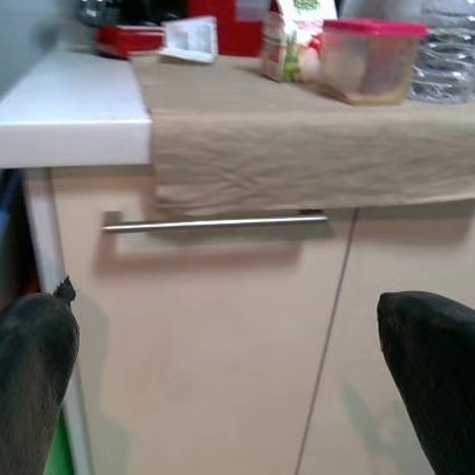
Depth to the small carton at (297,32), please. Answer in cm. I'd say 49.7 centimetres.
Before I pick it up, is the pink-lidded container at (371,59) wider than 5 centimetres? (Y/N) Y
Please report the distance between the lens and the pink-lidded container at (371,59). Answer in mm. The camera is 399 millimetres from the pink-lidded container at (371,59).
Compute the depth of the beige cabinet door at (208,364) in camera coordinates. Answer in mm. Around 532 millimetres.
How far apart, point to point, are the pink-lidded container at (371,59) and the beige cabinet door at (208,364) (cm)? About 34.1 centimetres apart.
